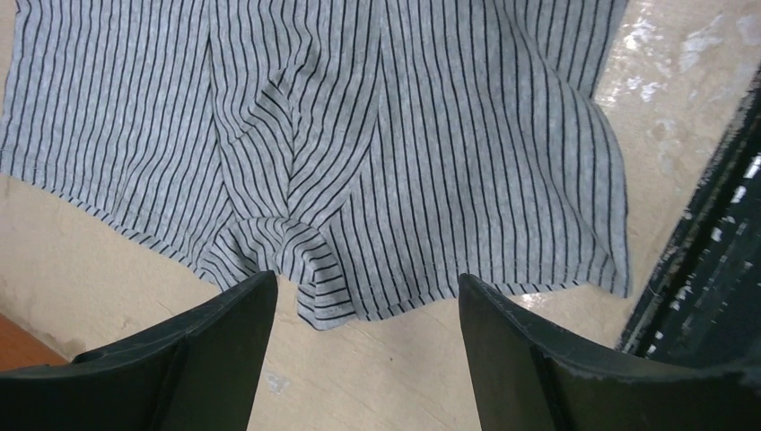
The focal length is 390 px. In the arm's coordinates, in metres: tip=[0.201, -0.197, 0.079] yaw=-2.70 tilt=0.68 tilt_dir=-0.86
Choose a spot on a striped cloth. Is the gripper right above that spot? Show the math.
Striped cloth: pixel (360, 145)
Where the gripper would land: (398, 238)
Offset right in the image ≈ -0.021 m
Offset up in the image ≈ 0.051 m
Image right, in the arm's axes = (cos(yaw), sin(yaw)) = (cos(-2.70), sin(-2.70)) = (-0.904, -0.427)
Image up, in the arm's axes = (-sin(yaw), cos(yaw)) = (0.427, -0.904)
Move = offset right × image right + offset up × image up = -0.021 × (-0.904, -0.427) + 0.051 × (0.427, -0.904) = (0.041, -0.037) m
Goal = tip + move = (0.201, -0.197) + (0.041, -0.037) = (0.242, -0.234) m
Distance to move = √(0.041² + (-0.037)²) = 0.055 m
Lined up (within 0.02 m)? 0.055 ≥ 0.02, so no
